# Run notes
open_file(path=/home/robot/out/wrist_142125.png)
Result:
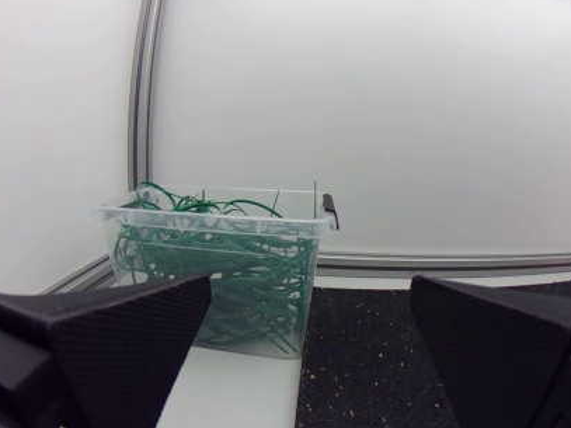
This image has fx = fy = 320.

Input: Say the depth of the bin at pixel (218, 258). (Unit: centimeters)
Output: 32.1 centimeters.
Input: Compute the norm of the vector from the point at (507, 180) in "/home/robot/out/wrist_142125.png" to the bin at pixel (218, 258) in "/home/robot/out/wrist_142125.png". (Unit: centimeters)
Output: 61.3 centimeters.
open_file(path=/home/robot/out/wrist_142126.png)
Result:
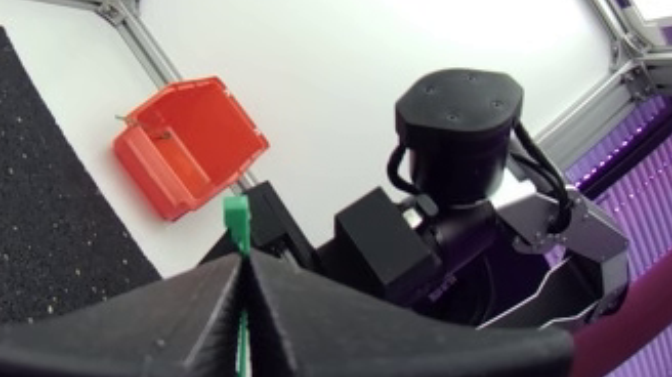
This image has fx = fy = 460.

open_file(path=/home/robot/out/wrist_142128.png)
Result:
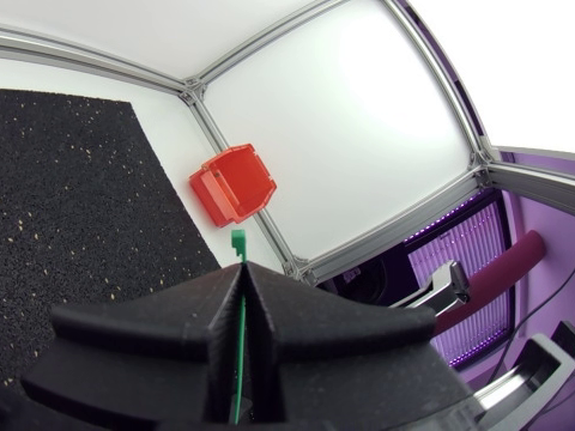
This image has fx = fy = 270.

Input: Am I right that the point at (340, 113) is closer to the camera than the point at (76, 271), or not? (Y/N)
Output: N.
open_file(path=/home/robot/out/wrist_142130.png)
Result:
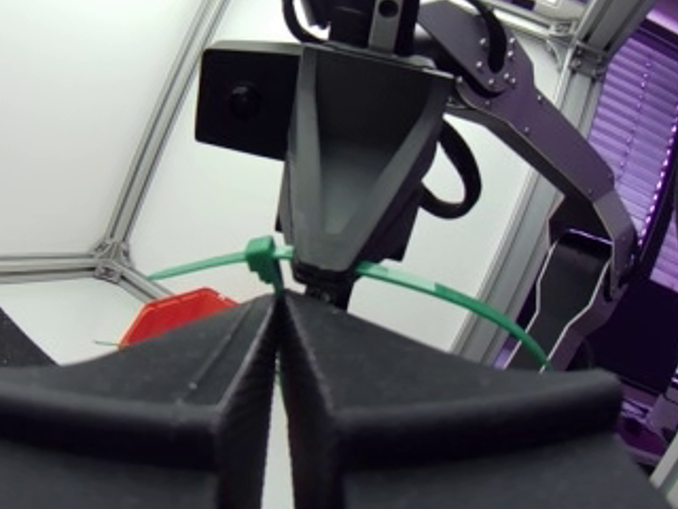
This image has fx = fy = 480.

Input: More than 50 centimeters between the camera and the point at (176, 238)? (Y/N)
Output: Y.
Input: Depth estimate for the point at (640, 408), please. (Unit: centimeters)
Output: 163.6 centimeters.
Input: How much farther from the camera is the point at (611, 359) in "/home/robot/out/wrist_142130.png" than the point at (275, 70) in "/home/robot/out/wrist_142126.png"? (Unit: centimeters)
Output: 86.6 centimeters.
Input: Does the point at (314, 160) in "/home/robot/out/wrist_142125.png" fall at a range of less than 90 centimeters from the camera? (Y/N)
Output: Y.
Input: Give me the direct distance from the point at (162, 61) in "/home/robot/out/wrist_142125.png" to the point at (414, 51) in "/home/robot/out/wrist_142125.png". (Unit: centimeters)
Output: 53.5 centimeters.
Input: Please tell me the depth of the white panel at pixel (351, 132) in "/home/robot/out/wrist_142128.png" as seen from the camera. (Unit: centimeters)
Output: 79.2 centimeters.
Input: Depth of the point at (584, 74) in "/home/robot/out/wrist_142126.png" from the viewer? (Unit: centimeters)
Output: 76.9 centimeters.
